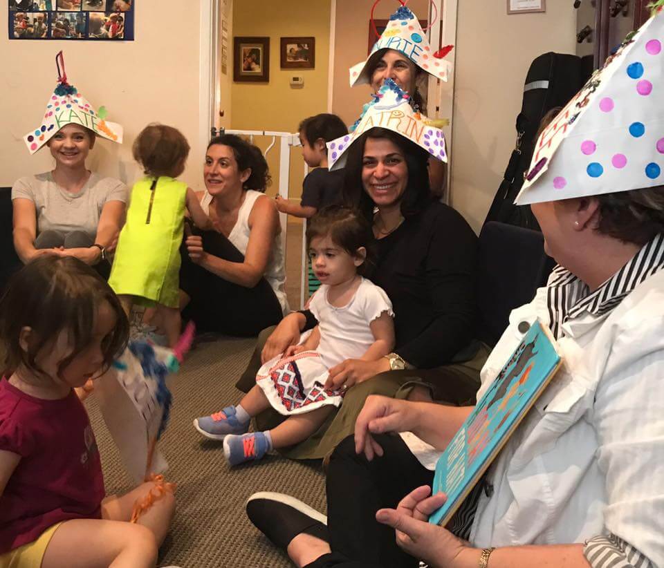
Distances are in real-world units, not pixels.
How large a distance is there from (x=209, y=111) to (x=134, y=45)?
0.53 metres

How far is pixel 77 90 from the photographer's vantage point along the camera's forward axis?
3.26m

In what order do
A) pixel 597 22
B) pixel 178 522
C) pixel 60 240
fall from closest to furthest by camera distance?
pixel 178 522 < pixel 597 22 < pixel 60 240

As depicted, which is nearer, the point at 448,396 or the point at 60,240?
the point at 448,396

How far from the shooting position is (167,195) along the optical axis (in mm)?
2658

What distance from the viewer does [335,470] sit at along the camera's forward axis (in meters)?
1.23

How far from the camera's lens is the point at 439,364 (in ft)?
5.60

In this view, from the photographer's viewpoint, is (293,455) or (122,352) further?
(293,455)

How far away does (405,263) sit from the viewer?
1829mm

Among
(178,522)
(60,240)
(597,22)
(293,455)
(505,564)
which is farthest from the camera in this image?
(60,240)

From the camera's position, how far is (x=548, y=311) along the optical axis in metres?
0.91

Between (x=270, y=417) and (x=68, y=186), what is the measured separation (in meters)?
1.79

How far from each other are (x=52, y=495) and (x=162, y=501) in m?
0.30

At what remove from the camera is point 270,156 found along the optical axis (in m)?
6.02

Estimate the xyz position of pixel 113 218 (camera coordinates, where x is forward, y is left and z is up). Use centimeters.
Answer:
(303, 103, 31)

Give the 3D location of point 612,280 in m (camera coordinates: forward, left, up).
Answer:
(0.75, -0.33, 0.00)

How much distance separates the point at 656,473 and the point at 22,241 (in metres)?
2.88

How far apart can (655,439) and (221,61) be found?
3326 millimetres

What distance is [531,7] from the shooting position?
2957 mm

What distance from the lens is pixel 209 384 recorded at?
2.48m

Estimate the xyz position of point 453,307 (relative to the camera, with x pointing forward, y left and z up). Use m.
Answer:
(1.71, -0.32, -0.06)

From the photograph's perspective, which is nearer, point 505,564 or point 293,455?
point 505,564

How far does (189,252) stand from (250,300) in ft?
1.39
